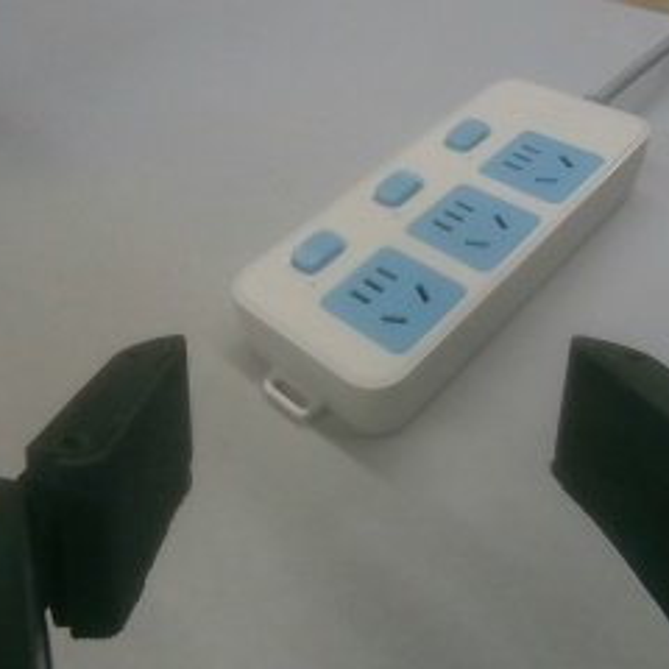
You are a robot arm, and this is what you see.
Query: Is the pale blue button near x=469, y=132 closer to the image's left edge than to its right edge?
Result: no
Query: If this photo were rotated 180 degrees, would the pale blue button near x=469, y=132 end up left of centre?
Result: yes
